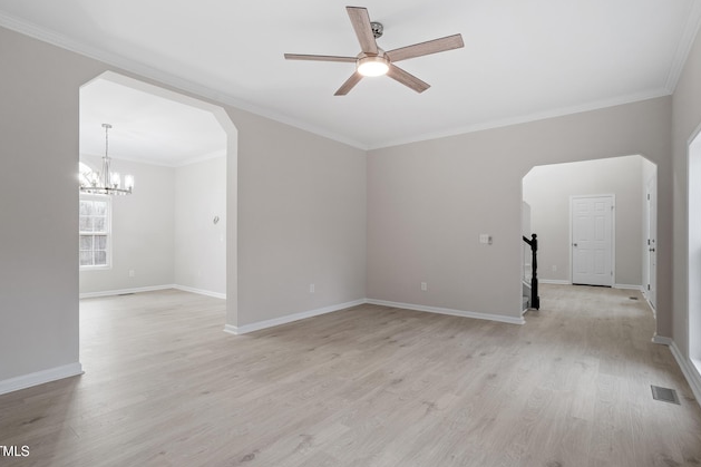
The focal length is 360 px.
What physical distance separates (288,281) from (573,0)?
4.04m

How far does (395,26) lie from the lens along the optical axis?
2.67 m

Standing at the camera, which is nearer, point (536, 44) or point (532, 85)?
point (536, 44)

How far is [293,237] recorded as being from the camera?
16.2ft

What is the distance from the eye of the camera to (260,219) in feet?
14.7

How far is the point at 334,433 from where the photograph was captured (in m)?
2.12

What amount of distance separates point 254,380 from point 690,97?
4218 mm

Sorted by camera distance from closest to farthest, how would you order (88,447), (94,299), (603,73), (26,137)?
1. (88,447)
2. (26,137)
3. (603,73)
4. (94,299)

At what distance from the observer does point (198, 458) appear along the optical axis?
185 centimetres

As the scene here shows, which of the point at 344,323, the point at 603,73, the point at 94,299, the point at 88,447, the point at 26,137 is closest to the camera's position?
the point at 88,447

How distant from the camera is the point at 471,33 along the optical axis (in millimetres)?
2777

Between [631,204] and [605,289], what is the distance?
1.95 meters

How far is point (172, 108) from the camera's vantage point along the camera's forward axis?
14.8ft

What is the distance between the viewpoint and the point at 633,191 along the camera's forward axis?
7752 millimetres

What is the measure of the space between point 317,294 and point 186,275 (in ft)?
12.5

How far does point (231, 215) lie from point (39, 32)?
225 cm

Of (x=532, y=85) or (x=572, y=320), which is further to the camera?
(x=572, y=320)

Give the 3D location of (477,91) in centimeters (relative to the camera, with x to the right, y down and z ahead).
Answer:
(139, -154, 389)

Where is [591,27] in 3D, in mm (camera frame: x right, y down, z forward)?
(1811, -1550, 2684)

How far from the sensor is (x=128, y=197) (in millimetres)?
7329

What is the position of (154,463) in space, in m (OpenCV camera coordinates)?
(-1.00, 1.17, 1.81)

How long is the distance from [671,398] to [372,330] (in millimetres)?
2748

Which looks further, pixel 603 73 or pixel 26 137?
pixel 603 73
